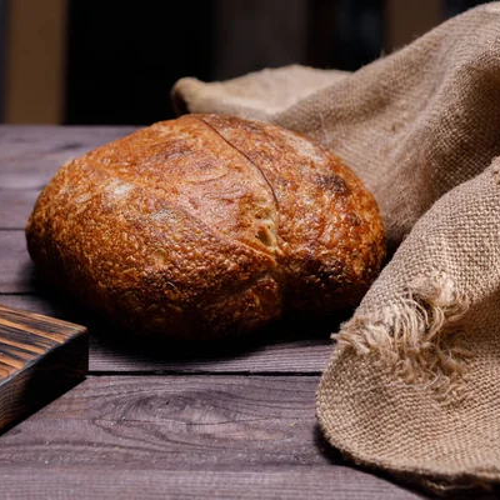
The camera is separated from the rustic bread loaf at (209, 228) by 93 centimetres.
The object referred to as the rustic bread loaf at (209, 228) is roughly 23 centimetres long.
